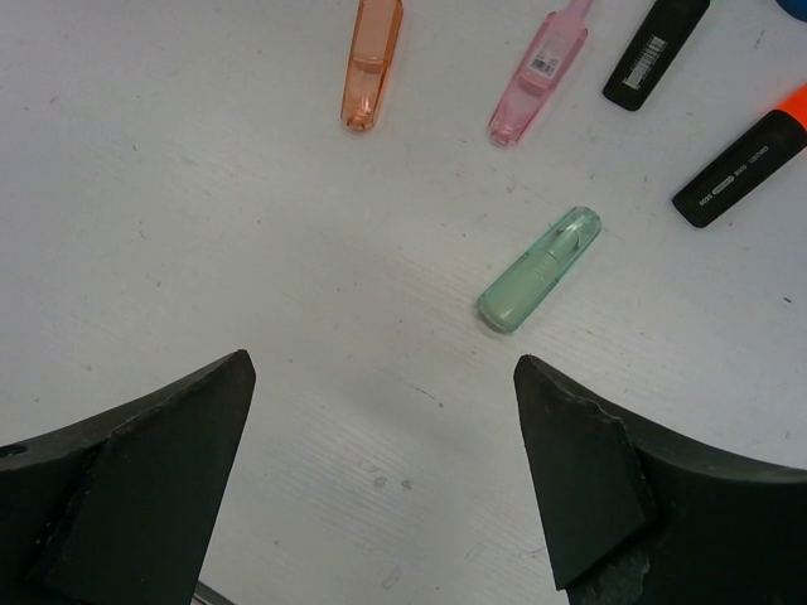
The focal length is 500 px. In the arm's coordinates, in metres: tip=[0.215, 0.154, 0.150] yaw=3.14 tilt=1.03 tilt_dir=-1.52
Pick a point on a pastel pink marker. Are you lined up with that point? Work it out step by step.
Pastel pink marker: at (559, 40)
Spot straight below the gripper: (413, 373)
Gap right in the picture ≈ 0.086 m
Gap up in the picture ≈ 0.191 m
Picture right, in the arm's axes = (cos(yaw), sin(yaw)) = (cos(3.14), sin(3.14)) = (-1.000, 0.002)
Picture up, in the arm's axes = (-sin(yaw), cos(yaw)) = (-0.002, -1.000)
Move = gap right * picture right + gap up * picture up = 0.086 * (-1.000, 0.002) + 0.191 * (-0.002, -1.000) = (-0.086, -0.191) m
New position = tip + move = (0.215, 0.154) + (-0.086, -0.191) = (0.129, -0.037) m
Distance to move = sqrt((-0.086)^2 + (-0.191)^2) = 0.209 m
Lined up (within 0.02 m)? 0.209 >= 0.02, so no
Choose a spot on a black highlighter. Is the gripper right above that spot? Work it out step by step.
Black highlighter: at (671, 22)
Spot straight below the gripper: (413, 373)
Gap right in the picture ≈ 0.149 m
Gap up in the picture ≈ 0.198 m
Picture right, in the arm's axes = (cos(yaw), sin(yaw)) = (cos(3.14), sin(3.14)) = (-1.000, 0.002)
Picture up, in the arm's axes = (-sin(yaw), cos(yaw)) = (-0.002, -1.000)
Move = gap right * picture right + gap up * picture up = 0.149 * (-1.000, 0.002) + 0.198 * (-0.002, -1.000) = (-0.149, -0.198) m
New position = tip + move = (0.215, 0.154) + (-0.149, -0.198) = (0.066, -0.044) m
Distance to move = sqrt((-0.149)^2 + (-0.198)^2) = 0.248 m
Lined up (within 0.02 m)? 0.248 >= 0.02, so no
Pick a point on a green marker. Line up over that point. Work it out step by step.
Green marker: at (525, 284)
Spot straight below the gripper: (413, 373)
Gap right in the picture ≈ 0.063 m
Gap up in the picture ≈ 0.048 m
Picture right, in the arm's axes = (cos(yaw), sin(yaw)) = (cos(3.14), sin(3.14)) = (-1.000, 0.002)
Picture up, in the arm's axes = (-sin(yaw), cos(yaw)) = (-0.002, -1.000)
Move = gap right * picture right + gap up * picture up = 0.063 * (-1.000, 0.002) + 0.048 * (-0.002, -1.000) = (-0.063, -0.048) m
New position = tip + move = (0.215, 0.154) + (-0.063, -0.048) = (0.152, 0.106) m
Distance to move = sqrt((-0.063)^2 + (-0.048)^2) = 0.079 m
Already lined up (within 0.02 m)? 0.079 >= 0.02, so no
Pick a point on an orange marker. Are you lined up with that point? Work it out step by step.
Orange marker: at (774, 139)
Spot straight below the gripper: (413, 373)
Gap right in the picture ≈ 0.199 m
Gap up in the picture ≈ 0.126 m
Picture right, in the arm's axes = (cos(yaw), sin(yaw)) = (cos(3.14), sin(3.14)) = (-1.000, 0.002)
Picture up, in the arm's axes = (-sin(yaw), cos(yaw)) = (-0.002, -1.000)
Move = gap right * picture right + gap up * picture up = 0.199 * (-1.000, 0.002) + 0.126 * (-0.002, -1.000) = (-0.199, -0.126) m
New position = tip + move = (0.215, 0.154) + (-0.199, -0.126) = (0.016, 0.028) m
Distance to move = sqrt((-0.199)^2 + (-0.126)^2) = 0.236 m
Lined up (within 0.02 m)? 0.236 >= 0.02, so no
